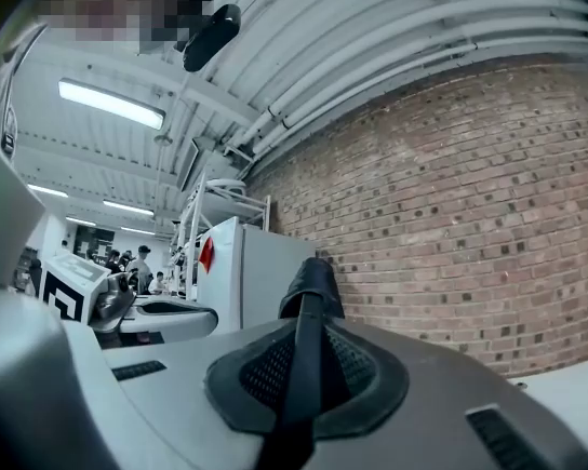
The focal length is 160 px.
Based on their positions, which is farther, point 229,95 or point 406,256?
point 229,95

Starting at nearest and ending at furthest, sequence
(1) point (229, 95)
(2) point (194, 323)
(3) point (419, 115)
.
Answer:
(2) point (194, 323), (3) point (419, 115), (1) point (229, 95)

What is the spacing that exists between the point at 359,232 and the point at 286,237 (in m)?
0.42

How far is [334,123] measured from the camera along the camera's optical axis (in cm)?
121.8

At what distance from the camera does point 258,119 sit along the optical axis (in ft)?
4.04

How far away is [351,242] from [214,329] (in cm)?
88.2

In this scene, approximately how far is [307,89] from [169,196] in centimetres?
366.6

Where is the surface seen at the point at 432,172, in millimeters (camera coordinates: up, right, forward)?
(329, 705, 637)

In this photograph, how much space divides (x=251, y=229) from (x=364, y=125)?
107.1 centimetres

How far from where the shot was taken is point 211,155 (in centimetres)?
177.5

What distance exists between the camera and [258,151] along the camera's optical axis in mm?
1590

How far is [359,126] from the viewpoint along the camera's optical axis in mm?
1025

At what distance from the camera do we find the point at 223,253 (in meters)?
0.69

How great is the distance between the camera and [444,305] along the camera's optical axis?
517 mm

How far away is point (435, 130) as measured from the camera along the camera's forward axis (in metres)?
0.63

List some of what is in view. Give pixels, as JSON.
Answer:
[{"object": "umbrella", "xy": [313, 285]}]

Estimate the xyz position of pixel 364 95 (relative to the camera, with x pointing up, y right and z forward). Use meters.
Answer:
(1.104, 0.527, 0.978)

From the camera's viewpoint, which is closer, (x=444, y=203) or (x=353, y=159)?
(x=444, y=203)
